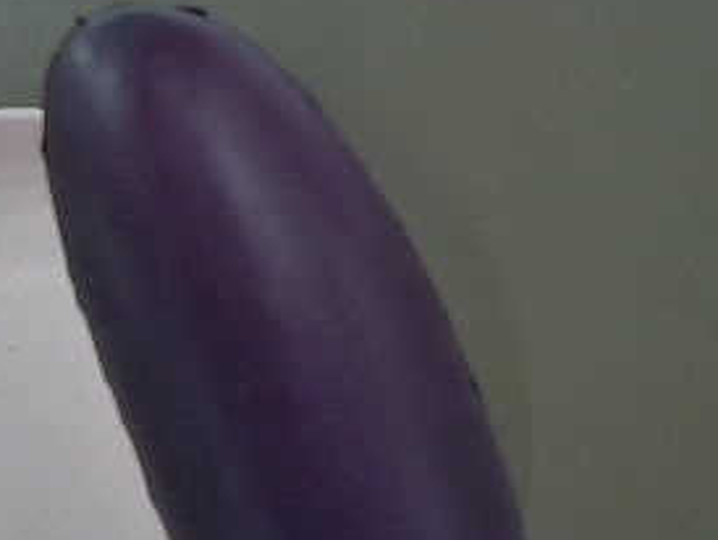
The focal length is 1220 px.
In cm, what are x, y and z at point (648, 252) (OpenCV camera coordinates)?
(6.8, -0.4, 29.0)

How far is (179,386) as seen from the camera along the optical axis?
0.129 meters

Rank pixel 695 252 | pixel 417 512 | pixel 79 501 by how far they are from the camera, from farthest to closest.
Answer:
pixel 79 501 → pixel 695 252 → pixel 417 512

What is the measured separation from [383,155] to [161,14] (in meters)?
0.163

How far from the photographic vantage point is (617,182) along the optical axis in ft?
0.960

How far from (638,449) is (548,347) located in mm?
31

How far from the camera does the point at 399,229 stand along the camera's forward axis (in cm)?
15.6

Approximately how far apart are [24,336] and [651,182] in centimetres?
16.7

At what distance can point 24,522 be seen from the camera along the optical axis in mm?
322

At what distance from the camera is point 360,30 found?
0.311m

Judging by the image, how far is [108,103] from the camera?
0.446 ft

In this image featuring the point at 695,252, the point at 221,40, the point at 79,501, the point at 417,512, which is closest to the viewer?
the point at 417,512

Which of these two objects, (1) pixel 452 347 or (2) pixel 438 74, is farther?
(2) pixel 438 74

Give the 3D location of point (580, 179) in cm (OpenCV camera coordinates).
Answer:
(5.3, -2.2, 29.5)

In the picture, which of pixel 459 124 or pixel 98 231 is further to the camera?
pixel 459 124

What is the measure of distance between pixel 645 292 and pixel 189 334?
0.182 metres

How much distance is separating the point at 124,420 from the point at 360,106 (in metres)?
0.183

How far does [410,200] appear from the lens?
0.305 m

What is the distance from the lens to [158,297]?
13.1 cm

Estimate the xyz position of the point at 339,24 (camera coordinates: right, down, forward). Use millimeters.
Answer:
(-5, -64, 313)

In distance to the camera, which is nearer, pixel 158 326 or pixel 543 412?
pixel 158 326

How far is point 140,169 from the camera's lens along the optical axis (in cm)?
13.3

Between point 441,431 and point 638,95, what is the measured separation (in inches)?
7.04
